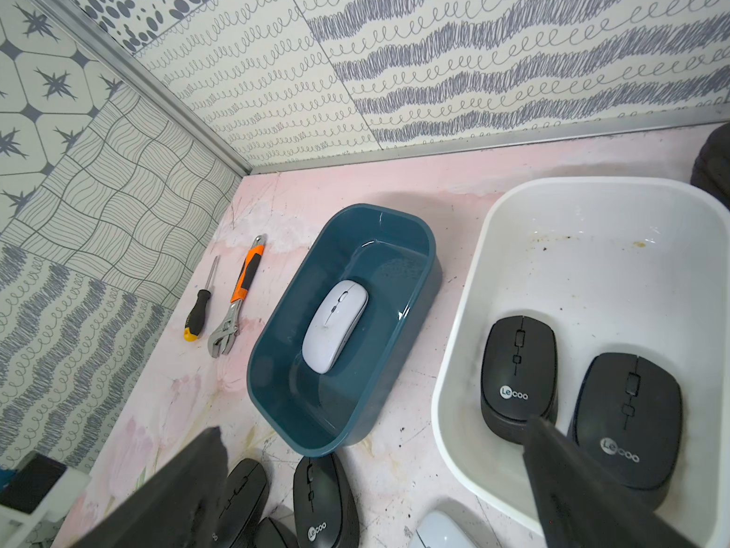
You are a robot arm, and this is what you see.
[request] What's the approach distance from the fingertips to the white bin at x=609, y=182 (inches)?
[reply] 7.7 inches.
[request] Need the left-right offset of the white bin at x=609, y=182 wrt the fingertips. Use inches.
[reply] 7.6 inches right.
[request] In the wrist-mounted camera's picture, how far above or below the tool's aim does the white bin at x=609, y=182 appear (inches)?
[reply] 1.1 inches up.
